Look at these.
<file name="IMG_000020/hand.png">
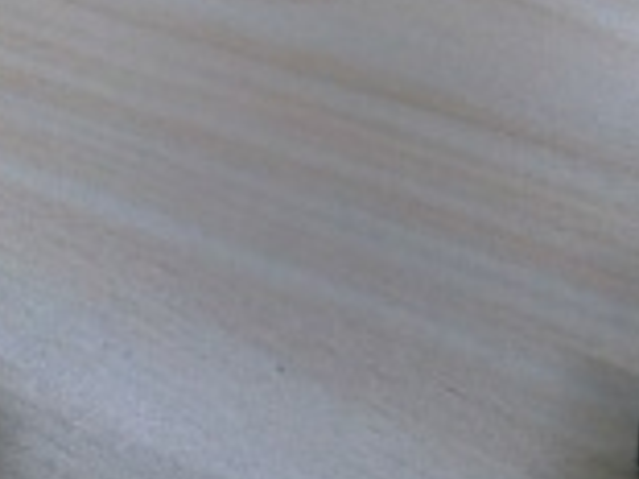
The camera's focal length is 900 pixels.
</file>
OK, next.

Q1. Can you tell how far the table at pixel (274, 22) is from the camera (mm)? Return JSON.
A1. {"estimate_mm": 169}

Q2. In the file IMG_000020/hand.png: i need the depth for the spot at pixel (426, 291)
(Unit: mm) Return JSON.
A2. {"estimate_mm": 145}

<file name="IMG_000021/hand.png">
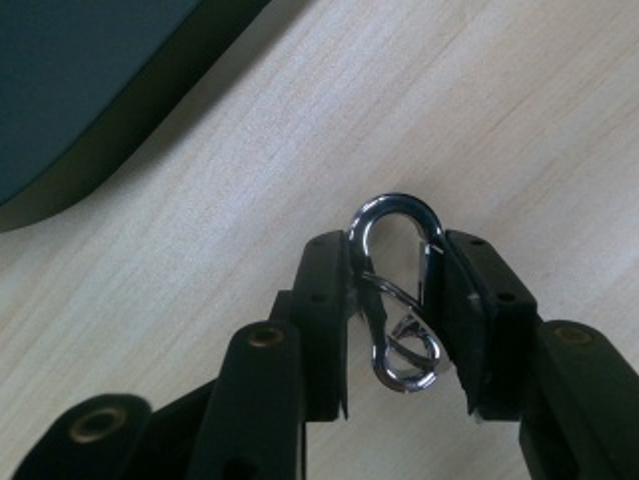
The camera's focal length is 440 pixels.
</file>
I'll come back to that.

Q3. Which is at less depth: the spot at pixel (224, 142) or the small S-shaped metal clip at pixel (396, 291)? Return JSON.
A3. {"estimate": "small S-shaped metal clip at pixel (396, 291)"}

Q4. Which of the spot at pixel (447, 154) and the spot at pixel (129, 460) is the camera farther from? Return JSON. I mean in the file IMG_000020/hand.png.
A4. {"estimate": "spot at pixel (447, 154)"}

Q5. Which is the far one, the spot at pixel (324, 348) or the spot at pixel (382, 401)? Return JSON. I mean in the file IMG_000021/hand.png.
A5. {"estimate": "spot at pixel (382, 401)"}

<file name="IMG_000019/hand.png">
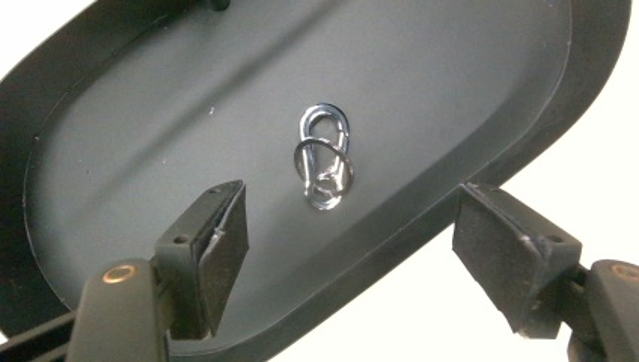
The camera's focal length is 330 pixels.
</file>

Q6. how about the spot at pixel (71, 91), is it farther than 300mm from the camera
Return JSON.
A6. {"estimate": false}

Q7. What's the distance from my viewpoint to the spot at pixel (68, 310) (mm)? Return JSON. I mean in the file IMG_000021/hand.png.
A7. {"estimate_mm": 133}

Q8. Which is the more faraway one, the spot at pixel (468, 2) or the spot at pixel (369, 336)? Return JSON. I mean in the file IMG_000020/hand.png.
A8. {"estimate": "spot at pixel (468, 2)"}

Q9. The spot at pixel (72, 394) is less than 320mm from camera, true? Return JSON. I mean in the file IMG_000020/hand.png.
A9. {"estimate": true}

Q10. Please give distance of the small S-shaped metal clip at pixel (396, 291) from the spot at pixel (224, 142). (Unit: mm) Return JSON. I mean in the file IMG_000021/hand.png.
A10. {"estimate_mm": 64}

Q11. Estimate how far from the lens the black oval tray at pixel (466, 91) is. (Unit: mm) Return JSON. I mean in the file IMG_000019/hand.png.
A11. {"estimate_mm": 160}

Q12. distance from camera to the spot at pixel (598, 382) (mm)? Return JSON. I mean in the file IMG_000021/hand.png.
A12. {"estimate_mm": 58}

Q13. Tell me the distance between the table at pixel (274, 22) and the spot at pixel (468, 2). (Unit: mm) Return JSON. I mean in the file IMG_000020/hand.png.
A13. {"estimate_mm": 36}

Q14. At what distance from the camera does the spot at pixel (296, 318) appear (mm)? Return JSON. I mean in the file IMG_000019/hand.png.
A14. {"estimate_mm": 157}

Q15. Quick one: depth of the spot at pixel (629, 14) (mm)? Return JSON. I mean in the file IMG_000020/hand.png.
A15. {"estimate_mm": 173}

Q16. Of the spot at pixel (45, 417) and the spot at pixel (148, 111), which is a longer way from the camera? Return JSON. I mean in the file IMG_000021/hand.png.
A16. {"estimate": "spot at pixel (45, 417)"}

